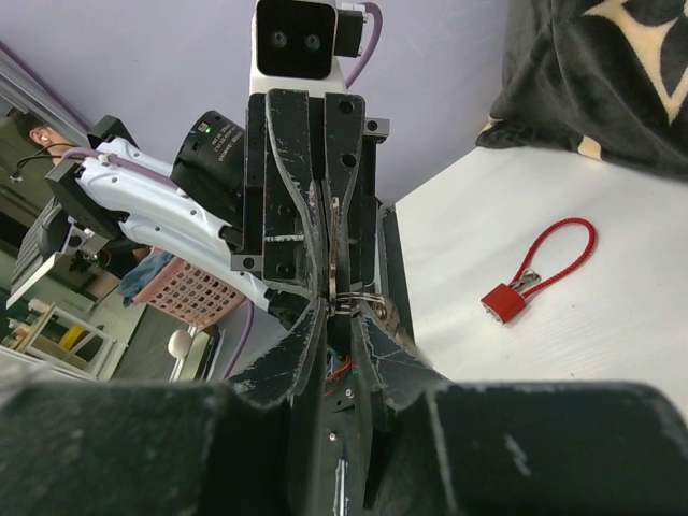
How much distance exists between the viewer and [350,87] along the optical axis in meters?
0.656

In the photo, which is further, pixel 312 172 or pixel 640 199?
pixel 640 199

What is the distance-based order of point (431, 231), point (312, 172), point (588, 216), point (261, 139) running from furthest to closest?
point (431, 231)
point (588, 216)
point (261, 139)
point (312, 172)

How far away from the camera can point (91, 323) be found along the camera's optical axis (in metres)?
4.540

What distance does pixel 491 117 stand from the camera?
640 mm

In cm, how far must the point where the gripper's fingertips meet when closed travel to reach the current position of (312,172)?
7.0

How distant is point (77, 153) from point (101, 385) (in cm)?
45.9

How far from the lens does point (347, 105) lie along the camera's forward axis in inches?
8.45

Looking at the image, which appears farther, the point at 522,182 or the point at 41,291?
the point at 41,291

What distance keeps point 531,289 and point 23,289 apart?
86.0 cm

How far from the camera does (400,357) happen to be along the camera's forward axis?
92 millimetres

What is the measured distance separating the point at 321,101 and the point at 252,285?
29.1cm

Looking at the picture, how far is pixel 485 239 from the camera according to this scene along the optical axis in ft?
1.725

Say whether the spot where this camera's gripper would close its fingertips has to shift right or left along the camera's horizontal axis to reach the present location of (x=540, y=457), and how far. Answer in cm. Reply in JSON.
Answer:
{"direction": "right", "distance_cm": 1.6}

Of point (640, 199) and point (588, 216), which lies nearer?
point (640, 199)

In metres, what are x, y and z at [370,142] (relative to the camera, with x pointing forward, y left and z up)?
(0.232, -0.015, 0.065)

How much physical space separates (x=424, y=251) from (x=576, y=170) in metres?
0.214

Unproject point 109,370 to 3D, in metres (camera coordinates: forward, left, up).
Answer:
(3.901, 2.201, -1.040)

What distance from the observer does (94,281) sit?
4970 mm

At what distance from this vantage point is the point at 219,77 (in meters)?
0.647

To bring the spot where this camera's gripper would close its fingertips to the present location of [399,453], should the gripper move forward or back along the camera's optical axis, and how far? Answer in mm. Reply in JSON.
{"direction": "back", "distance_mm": 97}

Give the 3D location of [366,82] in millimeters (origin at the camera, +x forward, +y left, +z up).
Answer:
(649, -34, 275)

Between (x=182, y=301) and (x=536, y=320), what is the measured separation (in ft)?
2.256

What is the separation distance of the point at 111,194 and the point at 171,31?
0.339 meters

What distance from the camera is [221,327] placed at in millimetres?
902

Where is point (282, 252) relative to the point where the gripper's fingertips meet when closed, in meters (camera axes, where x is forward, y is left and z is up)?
(0.057, 0.028, 0.020)

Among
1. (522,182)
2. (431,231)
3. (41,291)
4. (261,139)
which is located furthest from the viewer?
(41,291)
